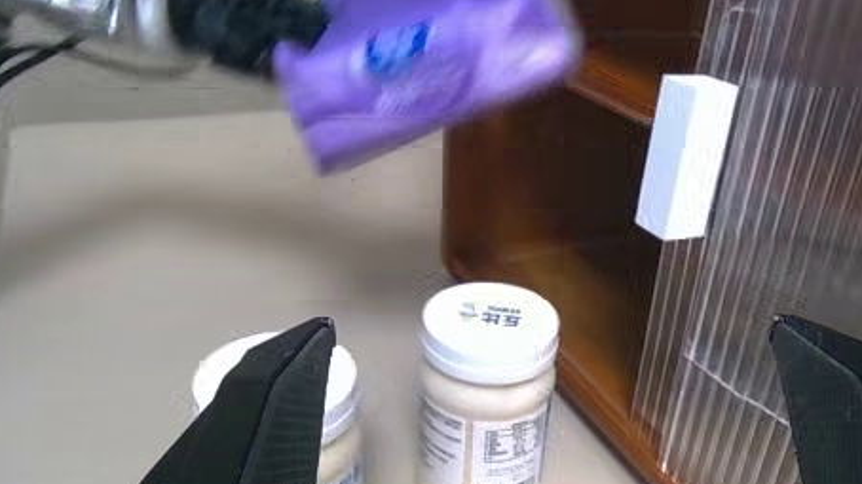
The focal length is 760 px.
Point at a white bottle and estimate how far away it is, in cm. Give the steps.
Pixel: (488, 333)
Endpoints: (423, 399), (548, 408)
Size in the image = √((548 − 423)² + (408 − 399)²) = 125 px
True size ≈ 5.0 cm
Depth = focal length × true size ÷ size in the image = 760 × 5.0 ÷ 125 = 30.4 cm
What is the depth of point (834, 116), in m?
0.223
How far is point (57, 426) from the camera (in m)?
0.355
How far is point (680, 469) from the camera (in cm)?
31.6
